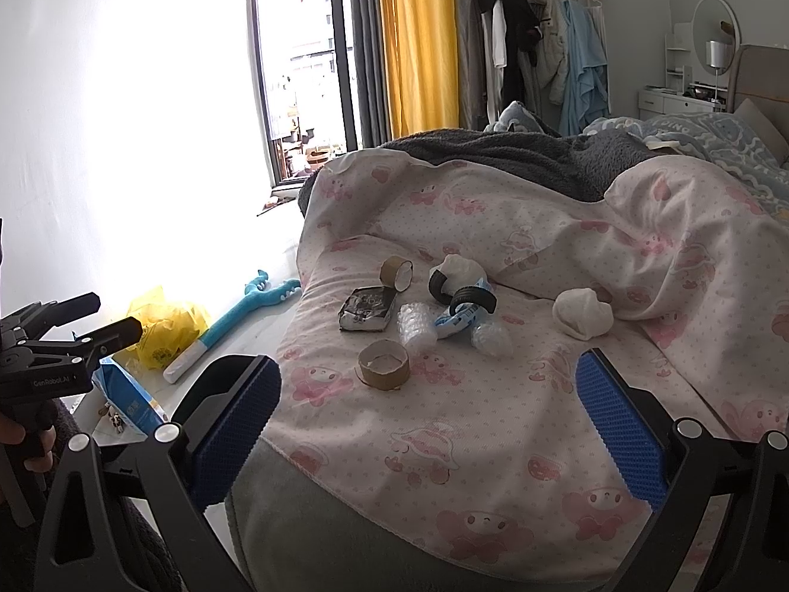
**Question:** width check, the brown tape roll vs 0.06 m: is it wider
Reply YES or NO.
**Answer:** NO.

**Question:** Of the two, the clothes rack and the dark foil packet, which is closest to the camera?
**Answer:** dark foil packet

